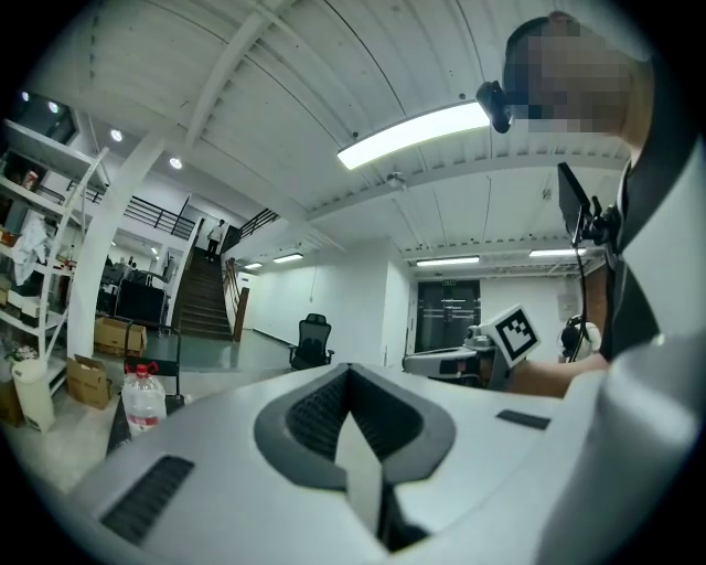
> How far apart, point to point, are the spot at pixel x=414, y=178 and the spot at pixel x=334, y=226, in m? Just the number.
1.75
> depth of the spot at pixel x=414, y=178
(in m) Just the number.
1.71
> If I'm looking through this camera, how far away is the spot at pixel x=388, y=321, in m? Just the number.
3.09
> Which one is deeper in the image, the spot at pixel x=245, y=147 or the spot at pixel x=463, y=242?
spot at pixel x=463, y=242
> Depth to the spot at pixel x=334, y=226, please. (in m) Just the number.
3.10
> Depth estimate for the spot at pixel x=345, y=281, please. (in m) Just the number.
3.57
